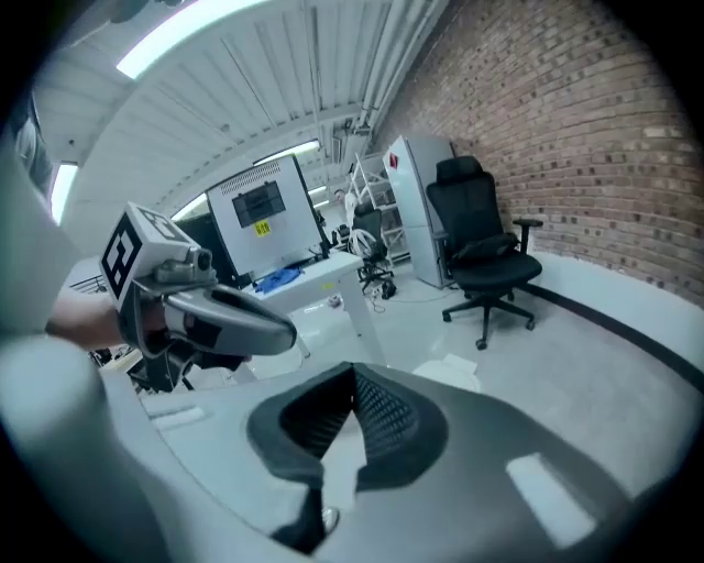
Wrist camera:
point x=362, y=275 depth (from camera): 242 centimeters.
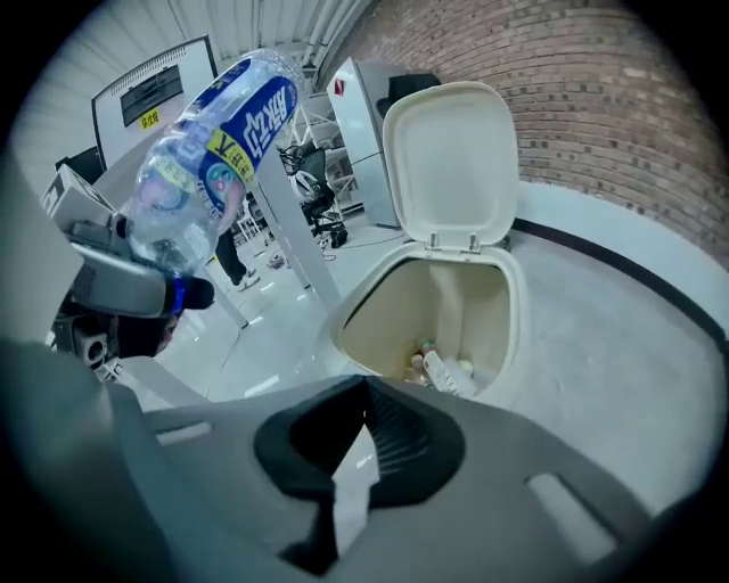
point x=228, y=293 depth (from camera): 159 centimeters.
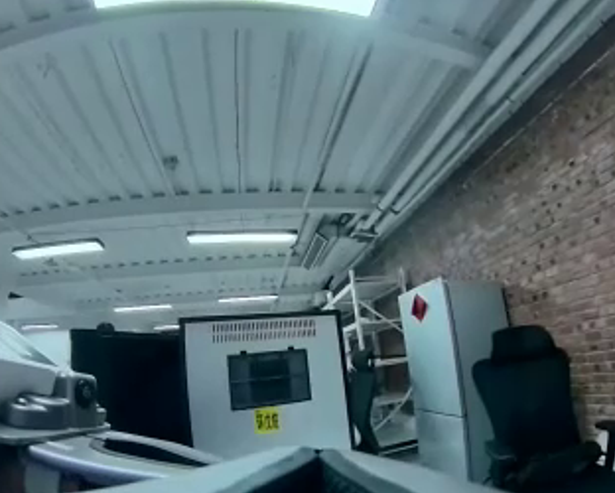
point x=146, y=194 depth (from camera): 290 centimeters.
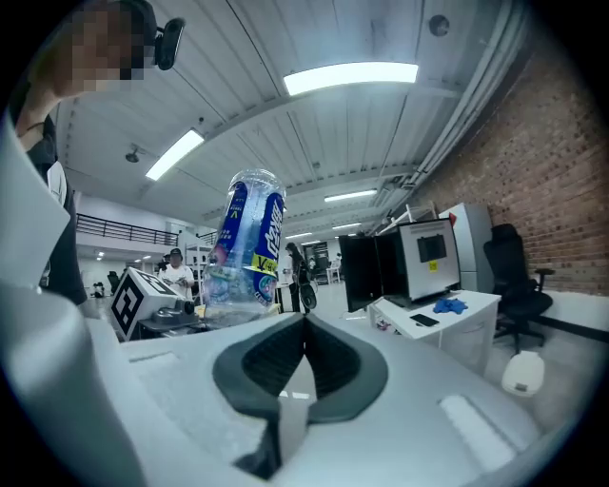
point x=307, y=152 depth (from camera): 213 centimeters.
